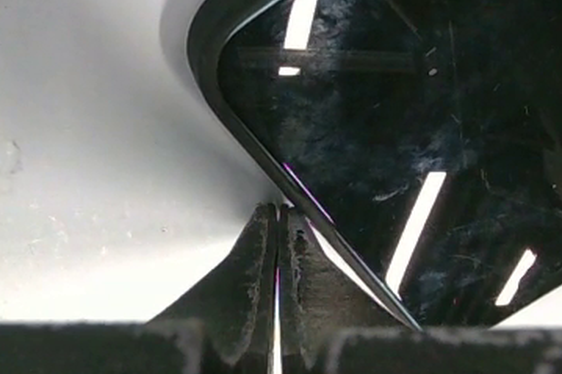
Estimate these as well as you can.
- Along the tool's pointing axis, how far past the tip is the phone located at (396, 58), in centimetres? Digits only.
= 0.8
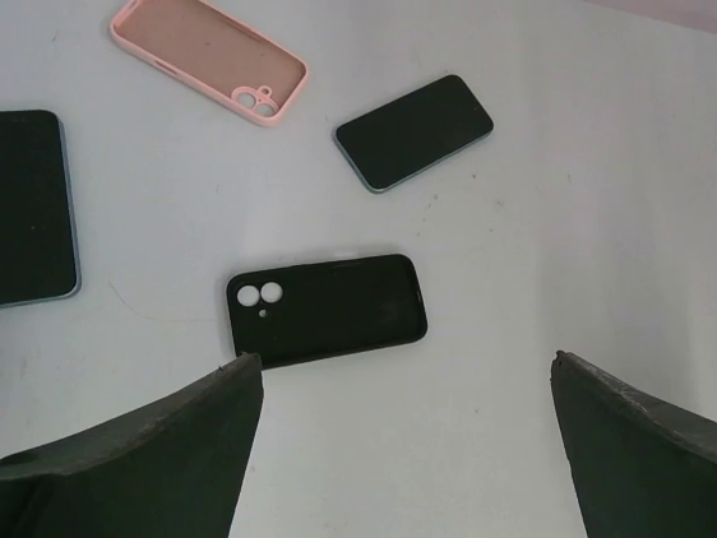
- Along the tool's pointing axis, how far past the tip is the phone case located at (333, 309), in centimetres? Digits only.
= 17.3
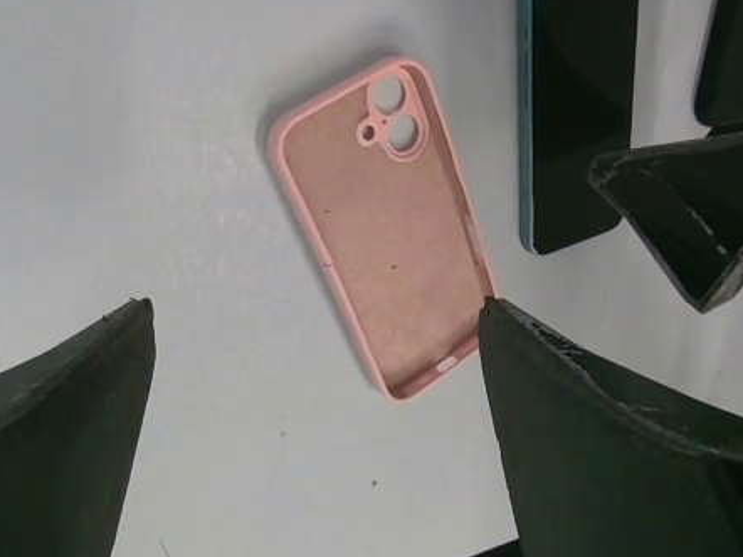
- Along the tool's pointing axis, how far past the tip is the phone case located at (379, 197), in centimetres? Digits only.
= 11.5
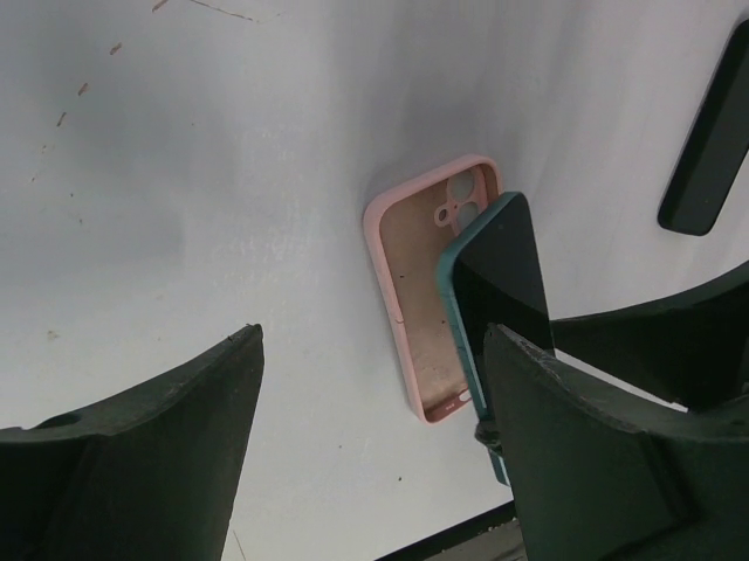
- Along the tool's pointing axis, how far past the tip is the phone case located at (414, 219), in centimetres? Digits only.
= 7.4
